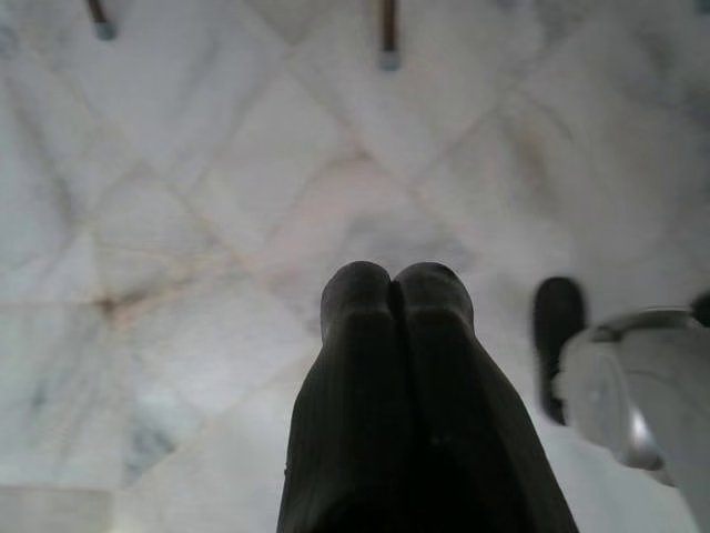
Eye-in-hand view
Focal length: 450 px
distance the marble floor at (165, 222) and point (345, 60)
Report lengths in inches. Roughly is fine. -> approx 15 in
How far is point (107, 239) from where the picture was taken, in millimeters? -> About 718 mm.
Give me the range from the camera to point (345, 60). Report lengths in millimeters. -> I'd estimate 651 mm.
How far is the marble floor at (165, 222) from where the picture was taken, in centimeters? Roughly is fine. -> Roughly 70 cm.
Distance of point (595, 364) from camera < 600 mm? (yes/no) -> Yes
